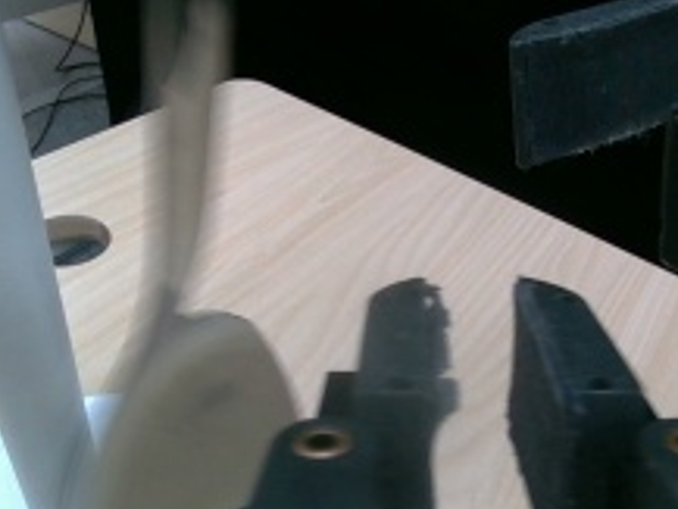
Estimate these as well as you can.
Is the camera closer to the spot at pixel (592, 57) than to the spot at pixel (114, 42)? Yes or no? Yes
Is the camera closer to the spot at pixel (307, 192) than to the spot at pixel (45, 260)? Yes or no? No
Is the camera closer to the spot at pixel (310, 494) than to the spot at pixel (89, 23)? Yes or no? Yes
I need to know if the spot at pixel (42, 45) is closer than 4000 mm to the camera. Yes or no? Yes
Taking depth into account, what's the distance between the spot at pixel (310, 494) and the spot at pixel (45, 260) in millimetres? Roughly is fine. Around 95 mm.
how far is the spot at pixel (592, 57) from the spot at pixel (89, 23) in real life
(Unit: millimetres) Roughly is fine. Best guess: 1997 mm.
